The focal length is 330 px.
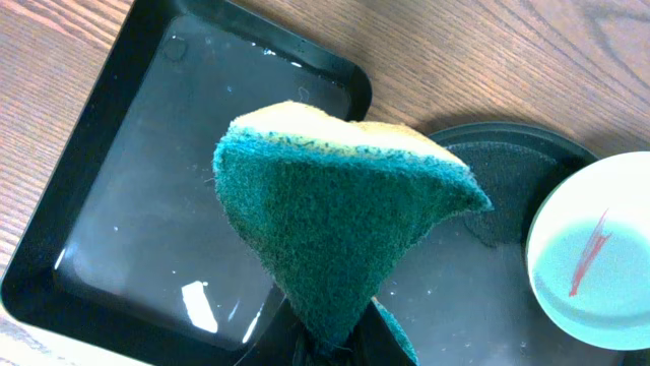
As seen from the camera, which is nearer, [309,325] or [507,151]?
[309,325]

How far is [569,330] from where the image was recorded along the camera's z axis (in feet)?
1.036

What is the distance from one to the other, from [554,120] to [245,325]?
0.356 m

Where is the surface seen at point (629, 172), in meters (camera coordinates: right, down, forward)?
(0.281, -0.011, 0.305)

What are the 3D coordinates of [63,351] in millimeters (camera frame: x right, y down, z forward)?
(-218, 137, 268)

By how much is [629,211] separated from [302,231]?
0.389 metres

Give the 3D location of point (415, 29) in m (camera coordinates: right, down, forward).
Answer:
(0.081, -0.143, 0.305)

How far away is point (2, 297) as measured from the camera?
8.79 inches

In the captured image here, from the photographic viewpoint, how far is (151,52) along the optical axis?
0.881 feet

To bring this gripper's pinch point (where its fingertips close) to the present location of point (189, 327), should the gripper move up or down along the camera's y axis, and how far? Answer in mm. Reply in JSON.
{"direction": "down", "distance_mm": 90}

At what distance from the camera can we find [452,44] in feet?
1.018

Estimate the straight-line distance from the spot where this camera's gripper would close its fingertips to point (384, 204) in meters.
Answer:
0.045

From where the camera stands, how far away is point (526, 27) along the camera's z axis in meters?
0.321

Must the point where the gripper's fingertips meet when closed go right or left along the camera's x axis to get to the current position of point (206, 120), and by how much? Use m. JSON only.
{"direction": "left", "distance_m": 0.103}

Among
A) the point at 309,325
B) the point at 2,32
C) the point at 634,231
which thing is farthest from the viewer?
the point at 634,231

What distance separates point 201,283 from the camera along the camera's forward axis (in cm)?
28.2

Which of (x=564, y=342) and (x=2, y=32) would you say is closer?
(x=2, y=32)

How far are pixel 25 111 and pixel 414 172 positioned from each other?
0.330m

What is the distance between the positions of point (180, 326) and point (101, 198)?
0.126m

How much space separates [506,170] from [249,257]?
255mm

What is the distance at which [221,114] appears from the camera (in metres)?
0.281

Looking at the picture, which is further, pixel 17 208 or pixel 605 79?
pixel 605 79

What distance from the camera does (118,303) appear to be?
0.272 m

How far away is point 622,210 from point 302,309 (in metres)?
0.380

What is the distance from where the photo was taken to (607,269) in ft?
1.063

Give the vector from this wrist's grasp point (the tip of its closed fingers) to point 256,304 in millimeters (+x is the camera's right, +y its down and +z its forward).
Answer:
(-62, 72, 194)

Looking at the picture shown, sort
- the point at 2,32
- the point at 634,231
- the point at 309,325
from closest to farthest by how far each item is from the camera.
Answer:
the point at 309,325 < the point at 2,32 < the point at 634,231
